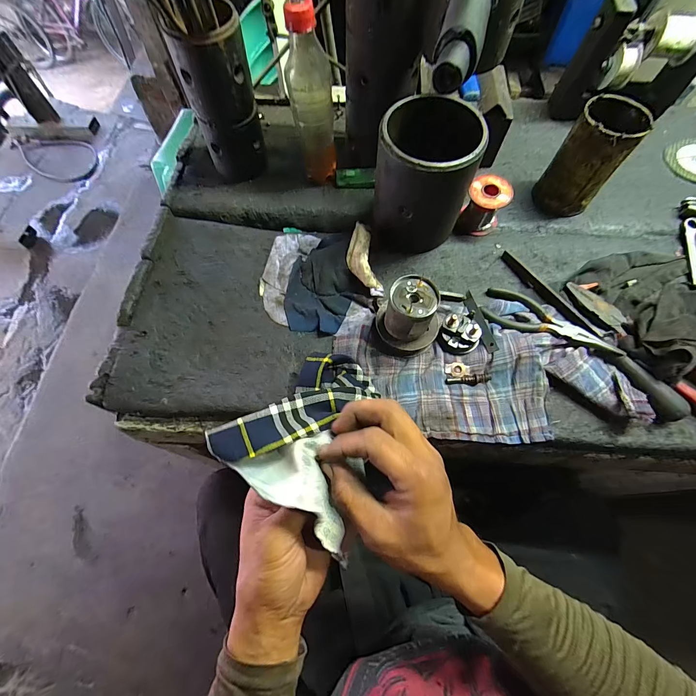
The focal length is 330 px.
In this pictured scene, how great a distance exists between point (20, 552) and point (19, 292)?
57.46 inches

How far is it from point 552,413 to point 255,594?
328mm

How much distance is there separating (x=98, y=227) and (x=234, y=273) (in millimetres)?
2273

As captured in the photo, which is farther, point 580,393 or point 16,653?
point 16,653

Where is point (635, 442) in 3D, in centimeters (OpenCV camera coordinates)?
(29.9, 9.8, 34.0)

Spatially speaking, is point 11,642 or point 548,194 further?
point 11,642

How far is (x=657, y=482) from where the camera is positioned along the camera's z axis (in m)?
0.519

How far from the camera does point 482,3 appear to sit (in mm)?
219

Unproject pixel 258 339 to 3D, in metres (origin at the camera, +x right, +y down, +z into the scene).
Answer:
(-0.110, -0.011, 0.402)

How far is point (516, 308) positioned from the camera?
397 mm

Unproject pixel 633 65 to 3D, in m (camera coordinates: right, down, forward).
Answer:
(0.405, -0.401, 0.464)

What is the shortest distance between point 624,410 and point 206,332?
1.530 ft

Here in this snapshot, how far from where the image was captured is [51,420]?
1.164 meters

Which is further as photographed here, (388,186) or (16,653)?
(16,653)

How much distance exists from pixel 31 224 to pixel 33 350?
2.927 ft

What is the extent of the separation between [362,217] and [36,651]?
1.494 metres

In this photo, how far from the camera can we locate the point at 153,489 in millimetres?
1096

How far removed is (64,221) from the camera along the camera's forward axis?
2.045 meters

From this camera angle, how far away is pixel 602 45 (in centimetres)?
44.5

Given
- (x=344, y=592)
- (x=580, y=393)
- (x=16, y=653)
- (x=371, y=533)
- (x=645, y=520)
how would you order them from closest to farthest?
(x=371, y=533), (x=580, y=393), (x=344, y=592), (x=16, y=653), (x=645, y=520)

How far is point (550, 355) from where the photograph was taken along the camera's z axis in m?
0.371

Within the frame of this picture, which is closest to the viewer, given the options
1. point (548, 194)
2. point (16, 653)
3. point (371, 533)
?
point (371, 533)

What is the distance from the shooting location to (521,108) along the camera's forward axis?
56.1 centimetres
